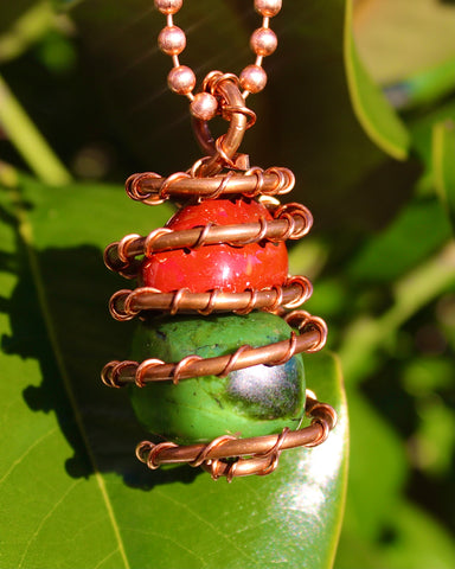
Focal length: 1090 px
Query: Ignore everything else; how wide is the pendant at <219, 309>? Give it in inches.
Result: ~0.8 inches.
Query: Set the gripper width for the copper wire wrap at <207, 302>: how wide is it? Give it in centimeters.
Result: ~1.9 centimeters.
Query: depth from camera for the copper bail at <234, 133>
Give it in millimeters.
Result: ~104 millimeters.
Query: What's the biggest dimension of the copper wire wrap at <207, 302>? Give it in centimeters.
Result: ~3.8 centimeters.
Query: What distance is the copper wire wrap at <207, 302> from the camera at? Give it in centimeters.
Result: ~9.9 centimeters.
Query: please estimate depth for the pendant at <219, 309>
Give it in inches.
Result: ~4.0 inches.
